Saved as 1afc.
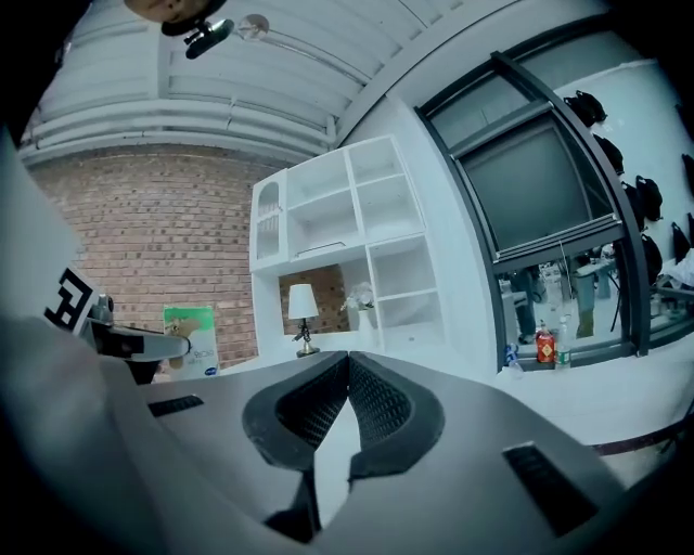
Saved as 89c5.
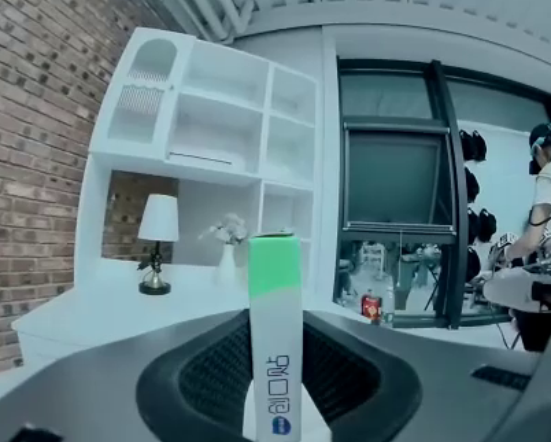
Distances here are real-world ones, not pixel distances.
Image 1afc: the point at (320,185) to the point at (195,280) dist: 112 centimetres
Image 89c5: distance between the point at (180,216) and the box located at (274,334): 154 centimetres
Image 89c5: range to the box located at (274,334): 10 centimetres
